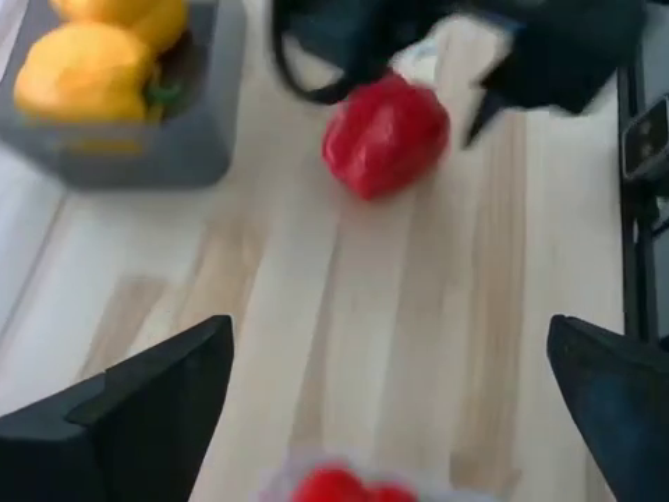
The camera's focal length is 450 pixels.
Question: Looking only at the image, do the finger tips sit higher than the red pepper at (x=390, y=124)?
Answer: no

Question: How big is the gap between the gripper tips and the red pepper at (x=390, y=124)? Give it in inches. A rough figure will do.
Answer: 7

